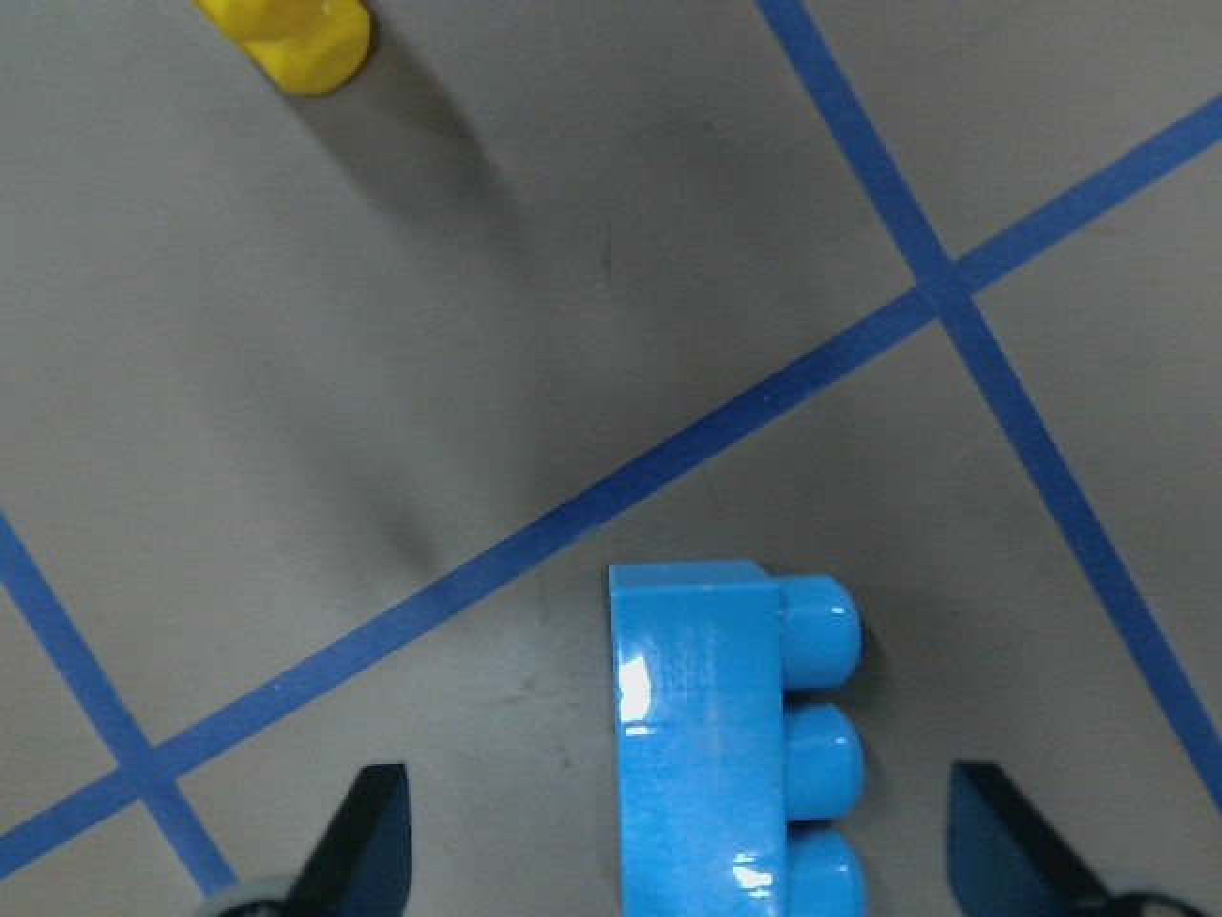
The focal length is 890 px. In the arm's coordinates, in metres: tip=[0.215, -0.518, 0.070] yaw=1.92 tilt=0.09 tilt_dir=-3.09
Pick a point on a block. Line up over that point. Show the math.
Block: pixel (697, 746)
Spot straight below the gripper: (668, 713)
Gap right in the image ~ 0.007 m
Gap up in the image ~ -0.008 m
Image right, in the arm's axes = (cos(yaw), sin(yaw)) = (cos(1.92), sin(1.92)) = (-0.342, 0.940)
Image up, in the arm's axes = (-sin(yaw), cos(yaw)) = (-0.940, -0.342)
Move = gap right * image right + gap up * image up = 0.007 * (-0.342, 0.940) + (-0.008) * (-0.940, -0.342) = (0.005, 0.009) m
Target = tip + move = (0.215, -0.518) + (0.005, 0.009) = (0.220, -0.509) m
Length of the move = sqrt(0.005**2 + 0.009**2) = 0.010 m
Lined up before the move (within 0.02 m)? 0.010 < 0.02, so yes
